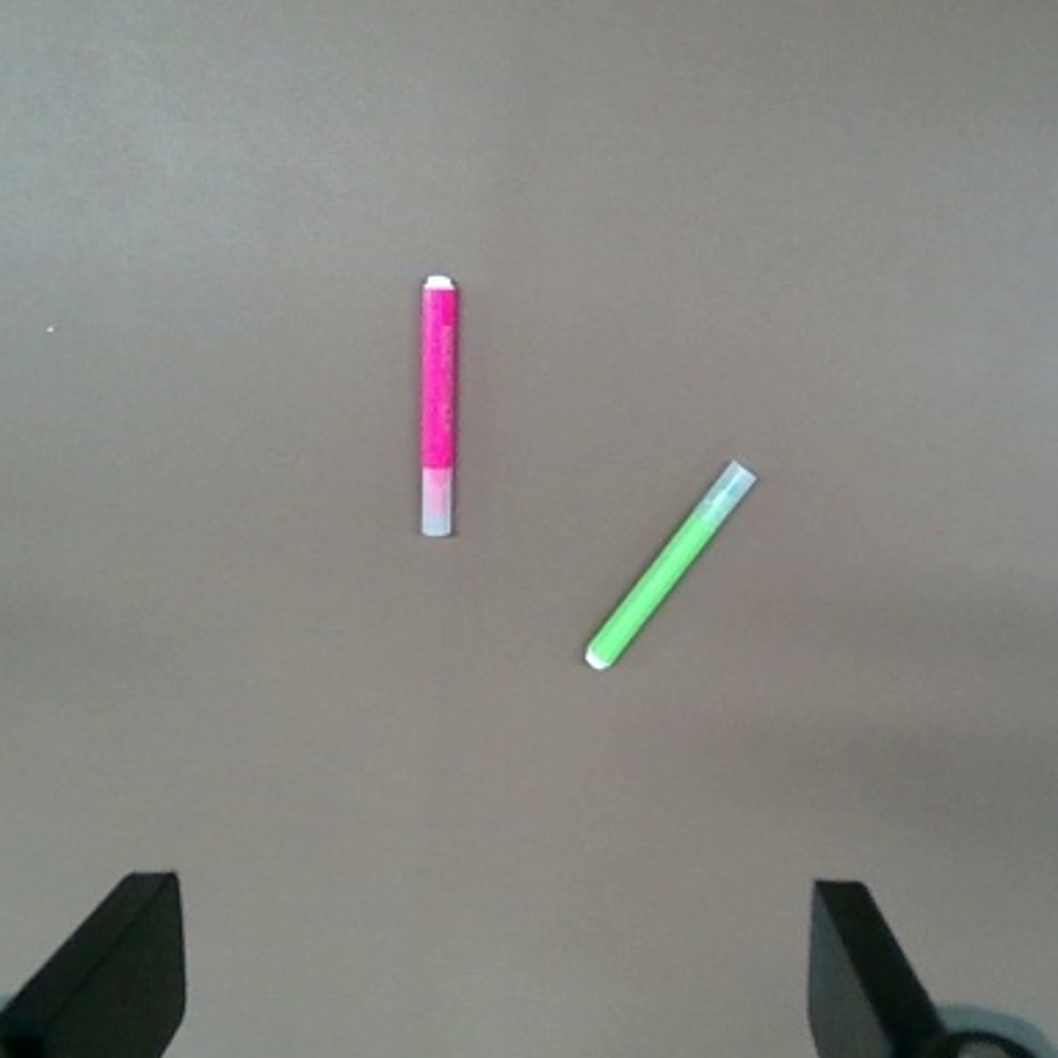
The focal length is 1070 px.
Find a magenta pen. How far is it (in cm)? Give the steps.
Position in the image: (440, 313)
Edges: (439, 277), (439, 534)
Span in pixels = 534 − 277 = 257 px
Physical span ≈ 13.2 cm
Depth = focal length × physical span ÷ span in pixels = 1070 × 13.2 ÷ 257 = 55.0 cm
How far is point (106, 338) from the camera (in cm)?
55.4
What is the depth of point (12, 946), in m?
0.620
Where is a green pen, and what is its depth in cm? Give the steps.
Position in the image: (722, 498)
Edges: (591, 666), (744, 470)
Span in pixels = √((744 − 591)² + (666 − 470)²) = 249 px
Physical span ≈ 13.2 cm
Depth = focal length × physical span ÷ span in pixels = 1070 × 13.2 ÷ 249 = 56.7 cm
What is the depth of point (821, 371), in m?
0.551
